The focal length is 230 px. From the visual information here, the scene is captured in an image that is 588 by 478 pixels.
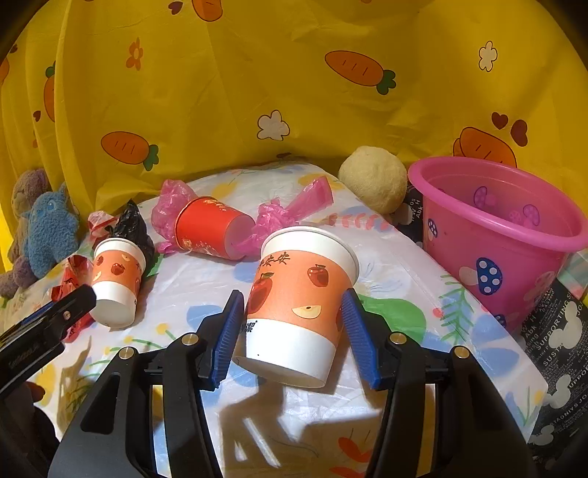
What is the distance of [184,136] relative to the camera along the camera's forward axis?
1.267 feet

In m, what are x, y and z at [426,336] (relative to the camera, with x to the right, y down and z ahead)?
(0.100, 0.071, 0.137)

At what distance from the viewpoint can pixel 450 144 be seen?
374mm

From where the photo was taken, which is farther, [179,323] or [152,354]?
[179,323]

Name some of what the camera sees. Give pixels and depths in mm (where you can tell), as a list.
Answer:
- cream ball (371, 178): 379 mm
- pink bucket (495, 235)
- orange-and-white apple-print paper cup (299, 298): 109 mm

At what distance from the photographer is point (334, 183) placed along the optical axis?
36.9 centimetres

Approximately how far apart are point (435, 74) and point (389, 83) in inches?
4.66

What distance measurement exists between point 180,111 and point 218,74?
0.107 m

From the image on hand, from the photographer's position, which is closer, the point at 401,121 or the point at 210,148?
the point at 210,148

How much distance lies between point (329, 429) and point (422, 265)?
166 millimetres

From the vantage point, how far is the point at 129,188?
1.417ft

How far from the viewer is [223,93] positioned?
321 mm

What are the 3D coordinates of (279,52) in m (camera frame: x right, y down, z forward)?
(-0.026, -0.381, 0.343)

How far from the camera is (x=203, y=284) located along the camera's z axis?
0.738ft

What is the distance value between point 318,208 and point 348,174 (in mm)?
195

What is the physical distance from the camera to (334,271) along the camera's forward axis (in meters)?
0.124

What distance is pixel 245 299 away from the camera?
0.201 meters

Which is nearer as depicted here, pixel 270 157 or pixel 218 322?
pixel 218 322
